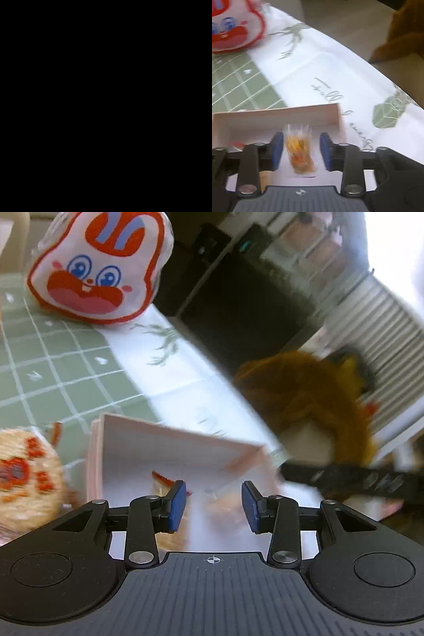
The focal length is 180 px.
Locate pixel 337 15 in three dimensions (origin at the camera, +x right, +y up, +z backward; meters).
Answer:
(0.224, 0.964, -1.743)

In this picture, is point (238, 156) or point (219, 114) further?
point (219, 114)

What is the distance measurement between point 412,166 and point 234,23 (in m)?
0.418

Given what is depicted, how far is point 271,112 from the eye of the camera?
0.799 ft

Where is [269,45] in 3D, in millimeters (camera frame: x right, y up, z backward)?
(-116, 145, -406)

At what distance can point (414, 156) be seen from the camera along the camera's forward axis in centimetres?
24.5

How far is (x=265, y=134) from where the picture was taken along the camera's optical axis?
0.937 ft

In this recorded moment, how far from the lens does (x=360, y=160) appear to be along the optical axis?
8.2 cm

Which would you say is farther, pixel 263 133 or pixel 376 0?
pixel 376 0

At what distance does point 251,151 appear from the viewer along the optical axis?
0.084m

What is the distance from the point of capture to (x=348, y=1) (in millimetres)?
1877

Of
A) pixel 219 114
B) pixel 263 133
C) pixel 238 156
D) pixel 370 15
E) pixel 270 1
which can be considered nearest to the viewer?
pixel 238 156

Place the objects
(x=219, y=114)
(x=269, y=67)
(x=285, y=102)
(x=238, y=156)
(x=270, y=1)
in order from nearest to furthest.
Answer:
(x=238, y=156) → (x=219, y=114) → (x=285, y=102) → (x=269, y=67) → (x=270, y=1)

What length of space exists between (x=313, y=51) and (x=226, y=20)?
212 millimetres

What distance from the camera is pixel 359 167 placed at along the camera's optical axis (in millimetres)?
75

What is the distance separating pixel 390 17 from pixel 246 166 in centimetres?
203.6

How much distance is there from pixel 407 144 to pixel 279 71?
0.911 feet

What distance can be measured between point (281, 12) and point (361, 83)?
0.322 m

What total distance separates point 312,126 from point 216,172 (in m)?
0.226

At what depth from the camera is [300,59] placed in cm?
36.8

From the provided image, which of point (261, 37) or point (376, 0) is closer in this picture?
point (261, 37)

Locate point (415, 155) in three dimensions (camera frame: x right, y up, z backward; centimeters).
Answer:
(15.4, -7.9, -24.5)

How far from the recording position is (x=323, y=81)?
333 millimetres
